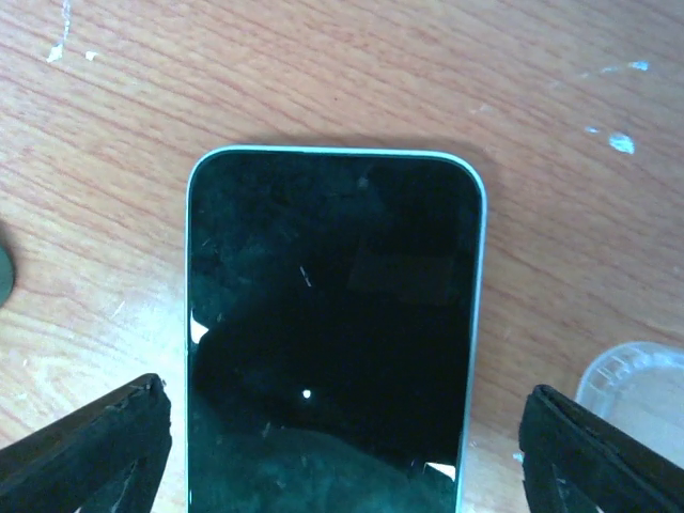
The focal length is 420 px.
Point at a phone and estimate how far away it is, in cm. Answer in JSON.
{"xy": [332, 322], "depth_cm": 10.2}
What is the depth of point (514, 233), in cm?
10.4
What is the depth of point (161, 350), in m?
0.116
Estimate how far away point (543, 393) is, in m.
0.090
